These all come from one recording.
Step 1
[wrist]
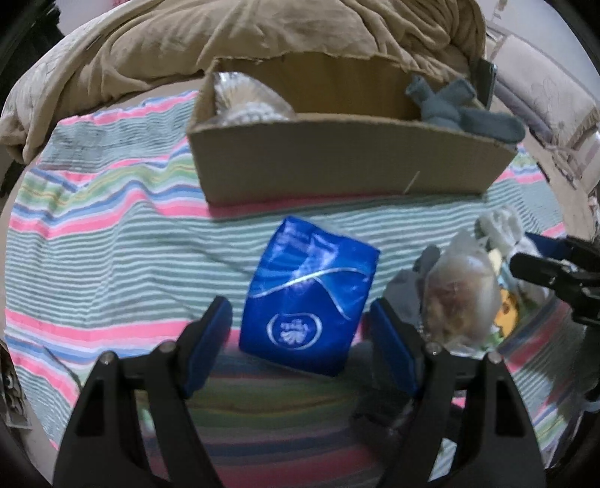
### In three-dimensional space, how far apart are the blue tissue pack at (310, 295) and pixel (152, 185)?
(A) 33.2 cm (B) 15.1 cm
(B)

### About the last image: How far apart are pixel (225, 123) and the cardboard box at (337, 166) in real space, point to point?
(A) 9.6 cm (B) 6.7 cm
(B)

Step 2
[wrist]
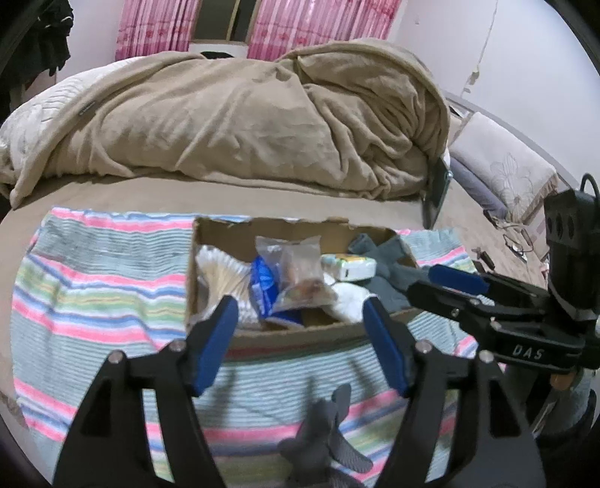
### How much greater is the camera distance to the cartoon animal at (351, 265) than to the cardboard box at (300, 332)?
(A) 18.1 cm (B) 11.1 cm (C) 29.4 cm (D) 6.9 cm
(D)

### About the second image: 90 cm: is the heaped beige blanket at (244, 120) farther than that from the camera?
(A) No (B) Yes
(A)

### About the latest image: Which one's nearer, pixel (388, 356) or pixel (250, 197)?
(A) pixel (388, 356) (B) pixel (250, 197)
(A)

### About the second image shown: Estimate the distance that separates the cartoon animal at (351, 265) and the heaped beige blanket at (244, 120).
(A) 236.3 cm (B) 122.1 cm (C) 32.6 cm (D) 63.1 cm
(C)

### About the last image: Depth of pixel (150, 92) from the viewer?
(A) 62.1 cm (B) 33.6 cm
(B)

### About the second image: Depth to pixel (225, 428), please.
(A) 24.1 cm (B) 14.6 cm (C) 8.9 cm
(B)

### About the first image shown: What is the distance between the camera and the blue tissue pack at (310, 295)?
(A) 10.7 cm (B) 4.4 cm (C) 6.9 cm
(A)

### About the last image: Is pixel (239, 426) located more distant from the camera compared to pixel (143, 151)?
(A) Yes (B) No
(B)

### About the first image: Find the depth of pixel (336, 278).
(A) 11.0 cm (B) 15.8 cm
(A)

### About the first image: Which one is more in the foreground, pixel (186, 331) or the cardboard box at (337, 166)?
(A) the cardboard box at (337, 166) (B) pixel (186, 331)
(B)

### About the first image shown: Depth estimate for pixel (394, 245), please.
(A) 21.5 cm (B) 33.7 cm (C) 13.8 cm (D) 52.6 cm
(C)

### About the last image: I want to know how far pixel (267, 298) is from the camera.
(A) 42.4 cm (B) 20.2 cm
(B)

